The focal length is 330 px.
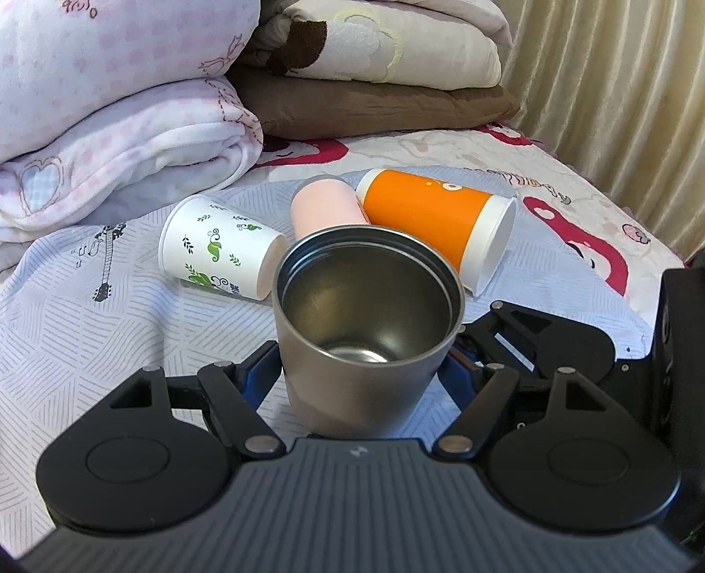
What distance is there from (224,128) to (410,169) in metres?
0.246

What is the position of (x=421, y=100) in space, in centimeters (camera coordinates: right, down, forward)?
(12.5, -32.7, 56.2)

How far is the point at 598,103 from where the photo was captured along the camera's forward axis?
2.378 ft

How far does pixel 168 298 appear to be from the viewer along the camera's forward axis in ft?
0.739

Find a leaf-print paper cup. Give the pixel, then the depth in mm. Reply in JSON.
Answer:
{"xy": [220, 249], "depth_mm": 209}

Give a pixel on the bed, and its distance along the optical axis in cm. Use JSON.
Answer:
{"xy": [110, 331], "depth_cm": 19.4}

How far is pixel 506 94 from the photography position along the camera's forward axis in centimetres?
66.4

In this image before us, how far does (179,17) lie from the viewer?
0.211m

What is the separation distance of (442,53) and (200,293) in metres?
0.569

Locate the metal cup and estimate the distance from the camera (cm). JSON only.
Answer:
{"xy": [368, 326], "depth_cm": 15.6}

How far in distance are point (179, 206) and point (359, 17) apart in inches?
16.19

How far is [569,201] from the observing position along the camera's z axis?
531 mm

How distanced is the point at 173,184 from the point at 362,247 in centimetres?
29.1

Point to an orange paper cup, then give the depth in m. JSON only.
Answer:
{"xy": [436, 221], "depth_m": 0.250}

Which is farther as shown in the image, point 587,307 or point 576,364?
point 587,307

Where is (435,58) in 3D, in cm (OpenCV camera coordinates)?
(14.6, -38.9, 49.6)

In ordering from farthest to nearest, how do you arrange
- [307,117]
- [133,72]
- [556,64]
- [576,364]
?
[556,64] → [307,117] → [133,72] → [576,364]

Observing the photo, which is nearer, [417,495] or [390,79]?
[417,495]

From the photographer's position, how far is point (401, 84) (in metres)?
0.541

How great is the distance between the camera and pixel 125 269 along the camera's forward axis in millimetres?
240

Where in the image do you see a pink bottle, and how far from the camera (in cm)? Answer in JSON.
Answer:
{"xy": [326, 210], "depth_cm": 24.4}

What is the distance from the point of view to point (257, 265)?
0.210 meters
